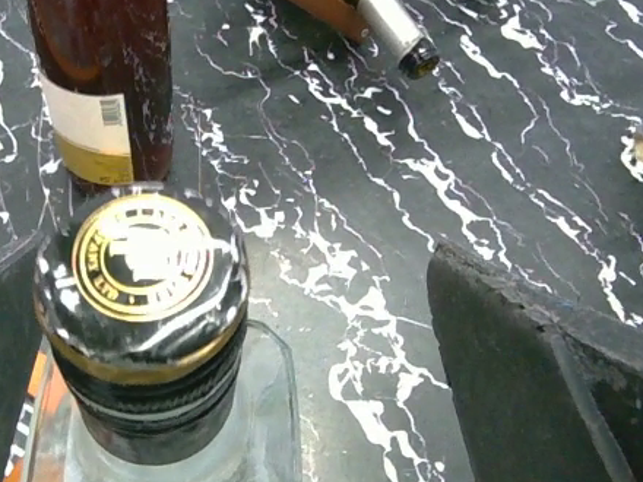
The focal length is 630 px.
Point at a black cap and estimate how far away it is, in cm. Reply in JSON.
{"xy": [142, 269], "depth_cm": 8.0}
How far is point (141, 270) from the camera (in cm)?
8.0
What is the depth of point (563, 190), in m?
0.450
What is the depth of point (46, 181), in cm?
42.3
